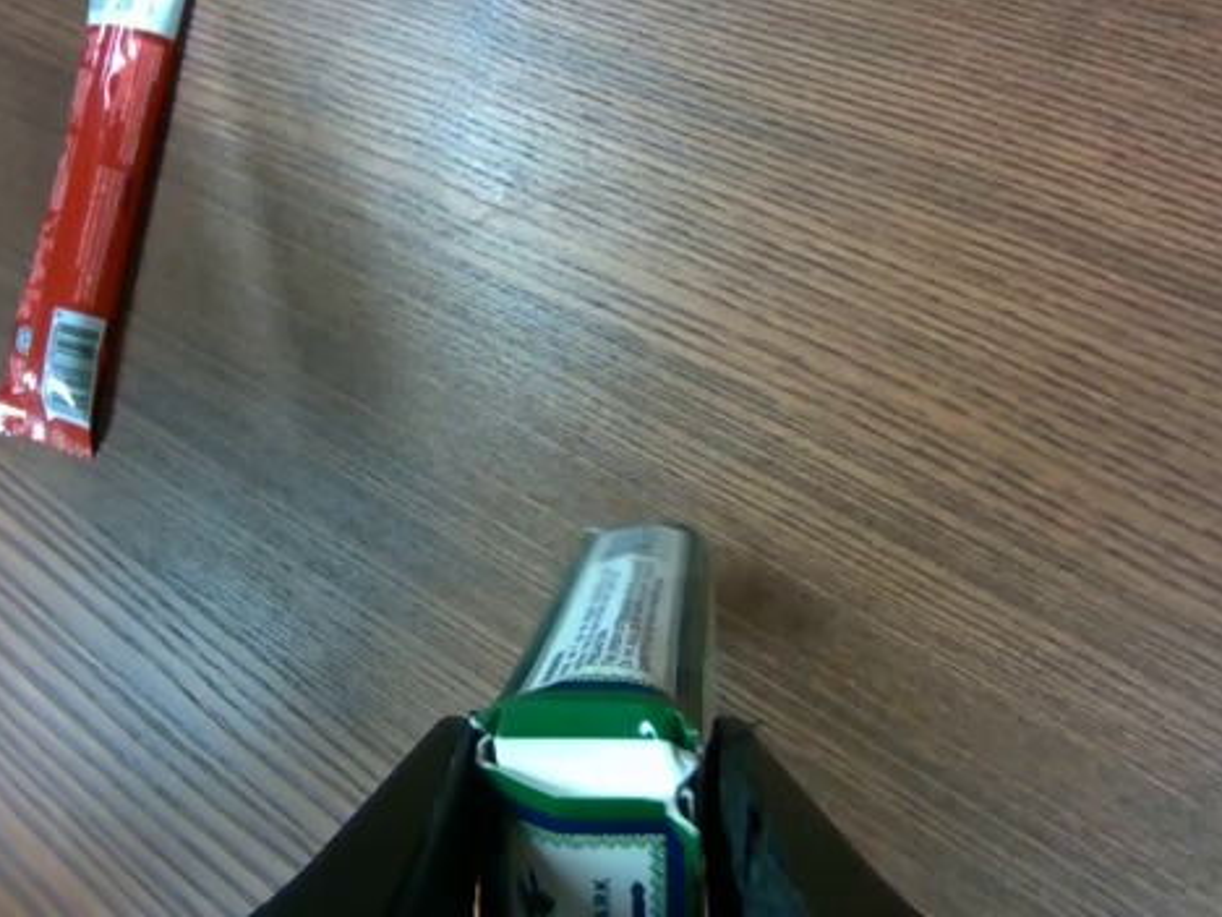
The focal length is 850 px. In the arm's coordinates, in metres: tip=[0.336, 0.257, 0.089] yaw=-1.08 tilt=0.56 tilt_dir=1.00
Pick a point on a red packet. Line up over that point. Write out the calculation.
Red packet: at (53, 395)
Going straight down, the gripper lands at: (590, 755)
Error right in the image ≈ -0.195 m
Error up in the image ≈ 0.057 m
Image right, in the arm's axes = (cos(yaw), sin(yaw)) = (cos(-1.08), sin(-1.08)) = (0.471, -0.882)
Image up, in the arm's axes = (-sin(yaw), cos(yaw)) = (0.882, 0.471)
Move = error right × image right + error up × image up = -0.195 × (0.471, -0.882) + 0.057 × (0.882, 0.471) = (-0.042, 0.199) m
New position = tip + move = (0.336, 0.257) + (-0.042, 0.199) = (0.294, 0.456) m
Distance to move = √((-0.042)² + 0.199²) = 0.203 m
Lined up already (within 0.02 m)? 0.203 ≥ 0.02, so no
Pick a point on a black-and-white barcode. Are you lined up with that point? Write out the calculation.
Black-and-white barcode: at (74, 330)
Going straight down, the gripper lands at: (590, 755)
Error right in the image ≈ -0.187 m
Error up in the image ≈ 0.076 m
Image right, in the arm's axes = (cos(yaw), sin(yaw)) = (cos(-1.08), sin(-1.08)) = (0.471, -0.882)
Image up, in the arm's axes = (-sin(yaw), cos(yaw)) = (0.882, 0.471)
Move = error right × image right + error up × image up = -0.187 × (0.471, -0.882) + 0.076 × (0.882, 0.471) = (-0.021, 0.201) m
New position = tip + move = (0.336, 0.257) + (-0.021, 0.201) = (0.315, 0.458) m
Distance to move = √((-0.021)² + 0.201²) = 0.202 m
Lined up (within 0.02 m)? 0.202 ≥ 0.02, so no
